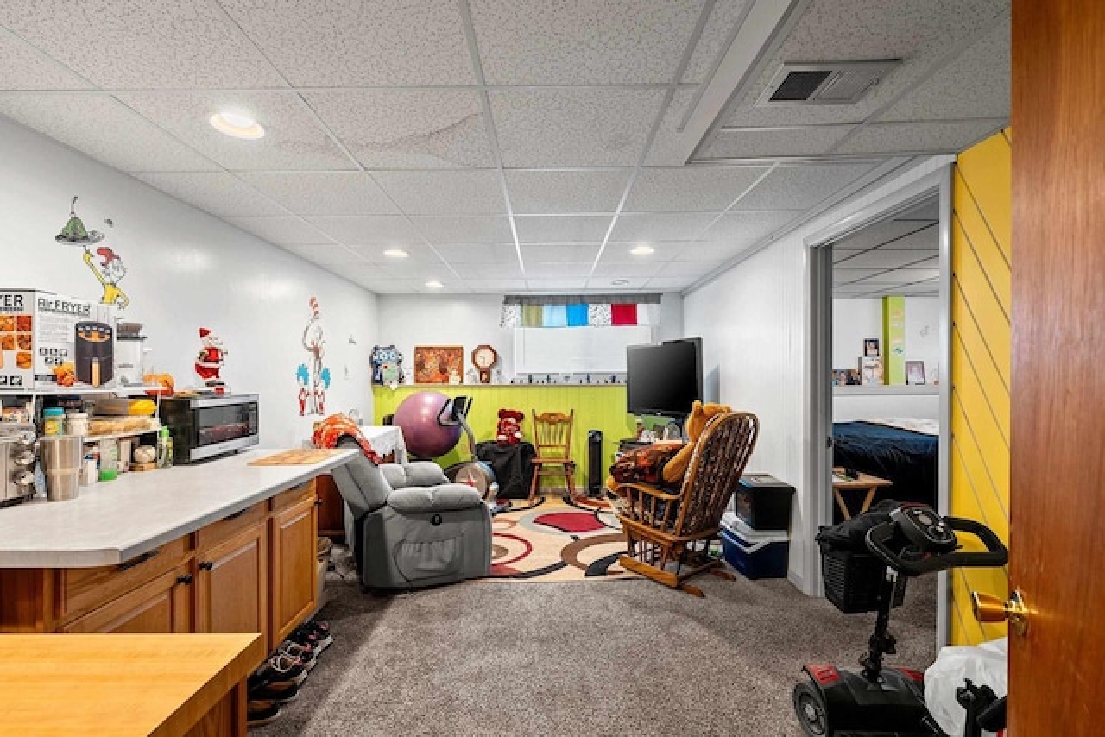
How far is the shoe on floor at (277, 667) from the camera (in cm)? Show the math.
Edges: (256, 671), (307, 675)
Actual size across the line of sight ≈ 22.5 cm
Size in the image = √((307 - 256)² + (675 - 671)²) = 51 px
Focal length ≈ 500 px
Distance from the camera = focal length · actual size / size in the image = 500 · 22.5 / 51 = 220.6 cm
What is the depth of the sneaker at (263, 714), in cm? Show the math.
Edges: (246, 711), (280, 711)
Actual size across the line of sight ≈ 13.1 cm
Size in the image = 280 - 246 = 34 px
Distance from the camera = focal length · actual size / size in the image = 500 · 13.1 / 34 = 192.6 cm
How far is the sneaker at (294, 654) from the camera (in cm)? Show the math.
Edges: (279, 645), (316, 663)
Actual size across the line of sight ≈ 19.1 cm
Size in the image = √((316 - 279)² + (663 - 645)²) = 41 px
Distance from the camera = focal length · actual size / size in the image = 500 · 19.1 / 41 = 232.9 cm
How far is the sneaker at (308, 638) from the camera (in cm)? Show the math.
Edges: (299, 626), (331, 645)
Actual size across the line of sight ≈ 18.3 cm
Size in the image = √((331 - 299)² + (645 - 626)²) = 37 px
Distance from the camera = focal length · actual size / size in the image = 500 · 18.3 / 37 = 247.3 cm
